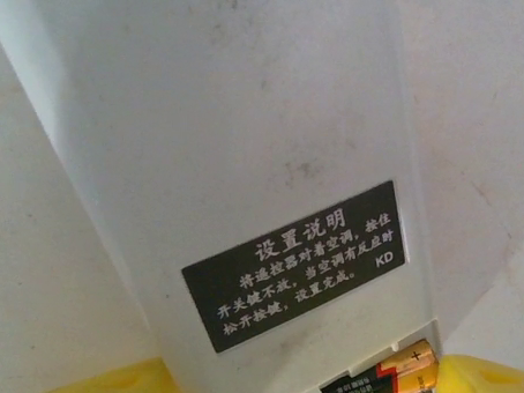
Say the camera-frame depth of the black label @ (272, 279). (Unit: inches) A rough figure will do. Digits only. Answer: 3
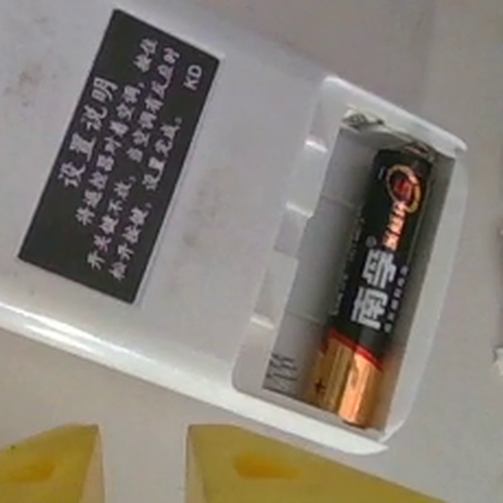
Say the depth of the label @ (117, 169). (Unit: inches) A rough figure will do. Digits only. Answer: 5
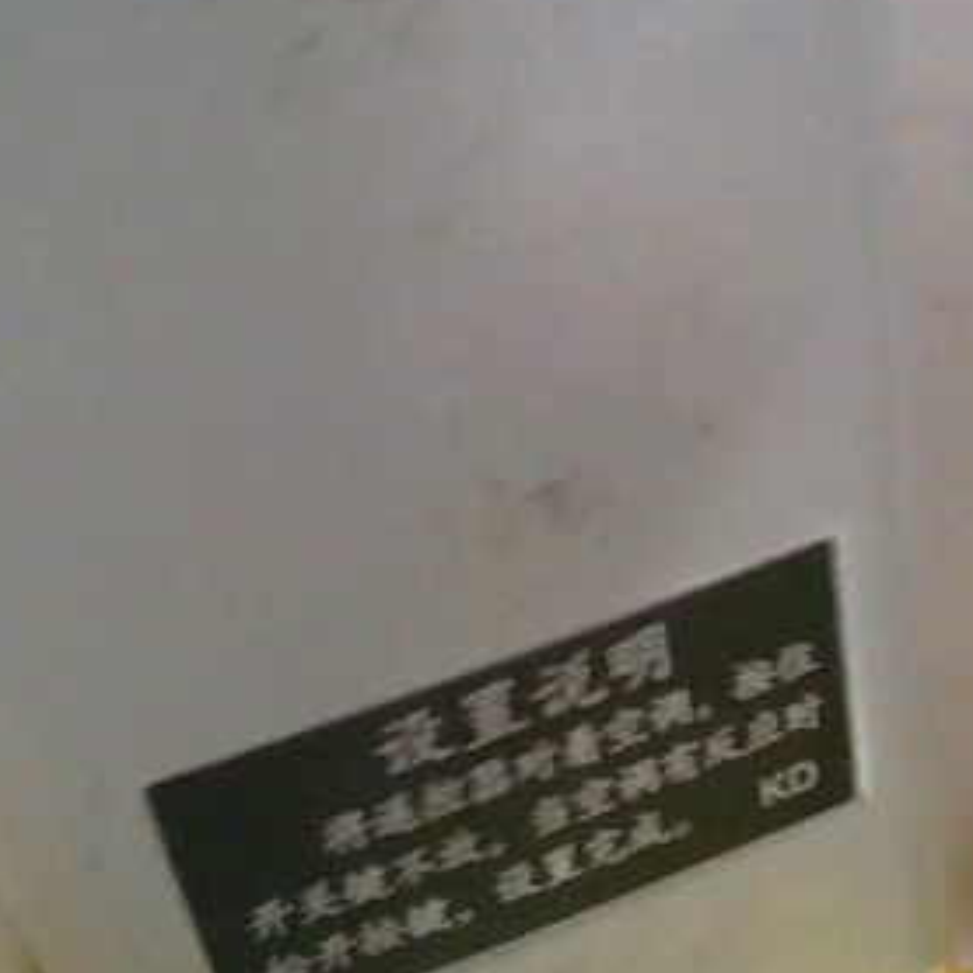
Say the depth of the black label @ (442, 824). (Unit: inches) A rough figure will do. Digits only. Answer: 3
